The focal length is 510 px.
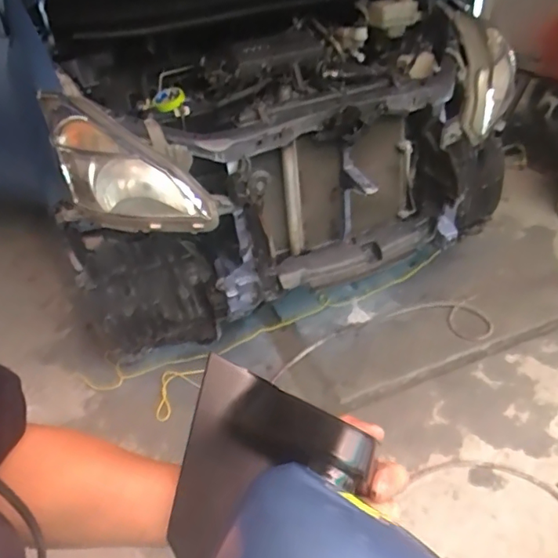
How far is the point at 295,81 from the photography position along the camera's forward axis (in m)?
1.530

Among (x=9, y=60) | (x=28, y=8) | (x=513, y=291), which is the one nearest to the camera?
(x=28, y=8)

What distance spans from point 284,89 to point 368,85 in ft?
0.771

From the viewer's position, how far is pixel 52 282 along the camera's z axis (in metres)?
2.140

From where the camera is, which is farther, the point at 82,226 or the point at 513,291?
the point at 513,291

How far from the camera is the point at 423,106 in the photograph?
1393 millimetres

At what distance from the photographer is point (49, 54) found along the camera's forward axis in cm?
140.9

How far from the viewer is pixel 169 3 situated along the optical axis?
1.533 metres

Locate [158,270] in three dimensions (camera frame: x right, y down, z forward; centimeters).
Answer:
(-34.8, -2.4, 148.2)

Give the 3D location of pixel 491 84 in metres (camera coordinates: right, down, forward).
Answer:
(0.659, -0.603, 1.587)

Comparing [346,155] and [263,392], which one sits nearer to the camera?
[263,392]

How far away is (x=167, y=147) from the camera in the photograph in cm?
124.2

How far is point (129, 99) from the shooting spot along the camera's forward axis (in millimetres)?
1620

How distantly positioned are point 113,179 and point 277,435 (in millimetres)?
1063

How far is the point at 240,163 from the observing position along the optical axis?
1255 mm

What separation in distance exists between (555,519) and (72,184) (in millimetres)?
1500

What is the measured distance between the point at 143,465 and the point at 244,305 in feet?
3.580

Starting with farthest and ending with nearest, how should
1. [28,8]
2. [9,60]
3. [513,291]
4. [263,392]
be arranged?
[513,291] > [9,60] > [28,8] > [263,392]

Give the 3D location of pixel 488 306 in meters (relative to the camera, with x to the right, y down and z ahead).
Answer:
(0.790, 0.105, 1.931)

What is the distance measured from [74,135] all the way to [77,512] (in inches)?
40.79

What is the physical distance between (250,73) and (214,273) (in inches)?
23.47

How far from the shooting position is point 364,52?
6.011 feet
